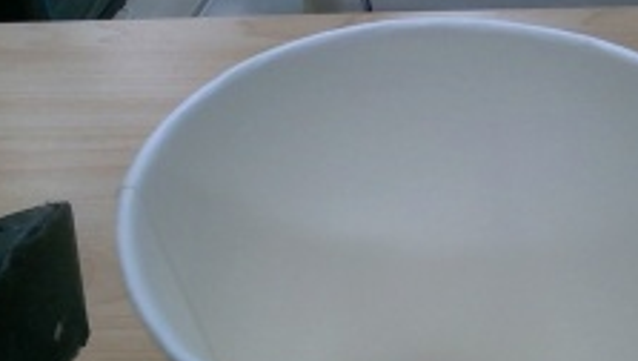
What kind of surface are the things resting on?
A light wooden surface
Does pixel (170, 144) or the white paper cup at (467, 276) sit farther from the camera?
the white paper cup at (467, 276)
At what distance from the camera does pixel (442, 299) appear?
13.0 centimeters
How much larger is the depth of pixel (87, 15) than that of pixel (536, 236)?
163.8 centimeters
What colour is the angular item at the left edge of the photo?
It is a very dark green, almost black.
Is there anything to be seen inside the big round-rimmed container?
No, the part of its inside that shows looks empty.
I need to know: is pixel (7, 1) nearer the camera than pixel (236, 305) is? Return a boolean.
false
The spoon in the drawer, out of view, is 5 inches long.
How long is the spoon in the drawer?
The spoon in the drawer is 5 inches long.
